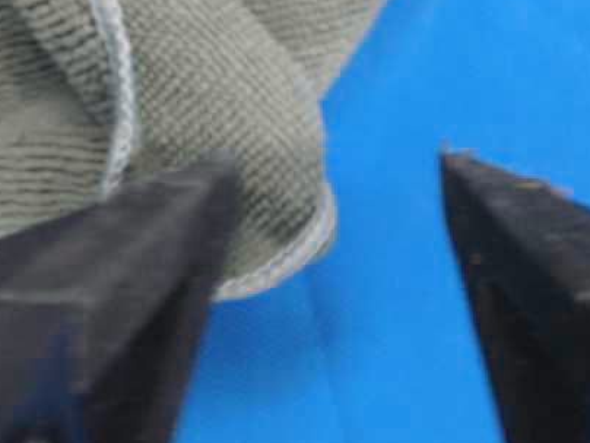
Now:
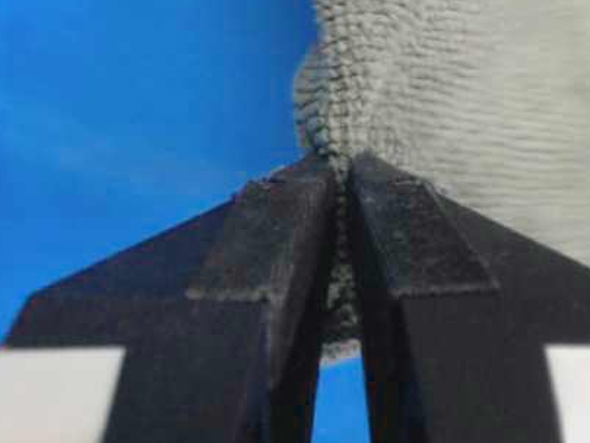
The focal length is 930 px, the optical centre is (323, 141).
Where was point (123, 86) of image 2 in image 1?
out of view
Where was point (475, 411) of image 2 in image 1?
on the gripper
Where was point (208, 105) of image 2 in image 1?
out of view
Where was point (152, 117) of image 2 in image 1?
out of view
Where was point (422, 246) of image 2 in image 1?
on the gripper
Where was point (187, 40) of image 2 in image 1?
out of view
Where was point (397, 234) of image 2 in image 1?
on the gripper
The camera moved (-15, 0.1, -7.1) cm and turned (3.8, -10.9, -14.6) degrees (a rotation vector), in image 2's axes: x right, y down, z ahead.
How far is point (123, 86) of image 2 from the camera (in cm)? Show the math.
In image 1: out of view, so can't triangulate
Depth ~ 25.9 cm
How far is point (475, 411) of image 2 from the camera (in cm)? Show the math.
In image 1: it moves with the camera, so can't triangulate
Depth ~ 6.8 cm
